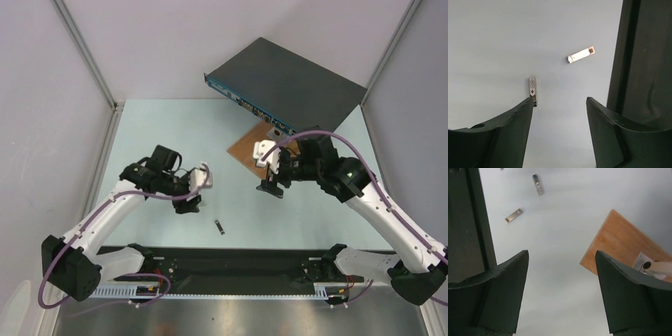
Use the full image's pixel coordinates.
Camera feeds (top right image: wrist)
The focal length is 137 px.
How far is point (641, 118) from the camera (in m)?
0.299
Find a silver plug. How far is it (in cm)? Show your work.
Pixel: (581, 55)
Edge pixels: (567, 60), (594, 49)
Apparent size = sqrt((594 - 567)**2 + (60 - 49)**2) = 29 px
True size ~ 5.8 cm
Depth = focal length * true size / apparent size = 137 * 5.8 / 29 = 27.4 cm
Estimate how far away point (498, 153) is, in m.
0.070
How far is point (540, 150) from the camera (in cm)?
29.8
